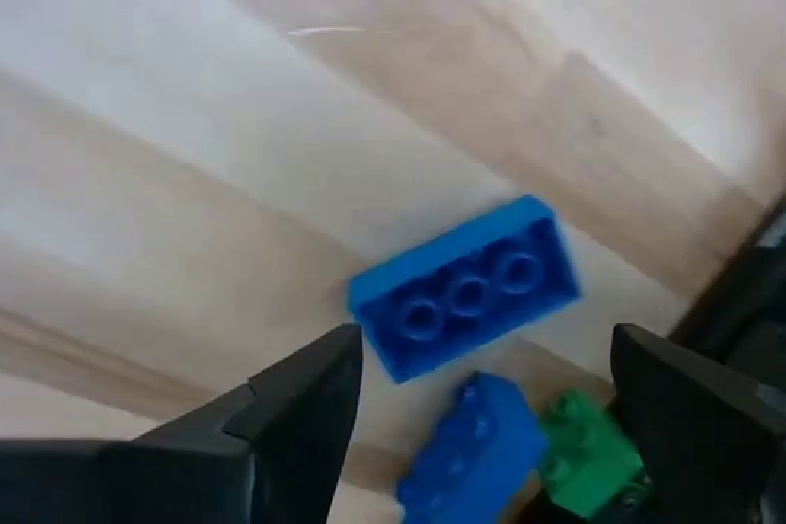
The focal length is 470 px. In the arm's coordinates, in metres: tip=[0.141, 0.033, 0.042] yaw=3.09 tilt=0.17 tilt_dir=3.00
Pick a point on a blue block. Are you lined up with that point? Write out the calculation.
Blue block: pixel (485, 278)
Going straight down, the gripper lands at: (455, 281)
Error right in the picture: about 0.009 m
Error up in the picture: about 0.000 m
Picture right, in the arm's axes = (cos(yaw), sin(yaw)) = (cos(3.09), sin(3.09)) = (-0.999, 0.052)
Picture up, in the arm's axes = (-sin(yaw), cos(yaw)) = (-0.052, -0.999)
Move = error right * picture right + error up * picture up = 0.009 * (-0.999, 0.052) + 0.000 * (-0.052, -0.999) = (-0.009, 0.000) m
New position = tip + move = (0.141, 0.033) + (-0.009, 0.000) = (0.132, 0.033) m
Distance to move = sqrt((-0.009)^2 + 0.000^2) = 0.009 m
Lined up (within 0.02 m)? 0.009 < 0.02, so yes
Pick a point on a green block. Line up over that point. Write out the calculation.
Green block: pixel (591, 463)
Going straight down, the gripper lands at: (455, 281)
Error right in the picture: about 0.045 m
Error up in the picture: about -0.066 m
Picture right, in the arm's axes = (cos(yaw), sin(yaw)) = (cos(3.09), sin(3.09)) = (-0.999, 0.052)
Picture up, in the arm's axes = (-sin(yaw), cos(yaw)) = (-0.052, -0.999)
Move = error right * picture right + error up * picture up = 0.045 * (-0.999, 0.052) + (-0.066) * (-0.052, -0.999) = (-0.042, 0.068) m
New position = tip + move = (0.141, 0.033) + (-0.042, 0.068) = (0.099, 0.101) m
Distance to move = sqrt((-0.042)^2 + 0.068^2) = 0.080 m
Lined up already (within 0.02 m)? 0.080 >= 0.02, so no
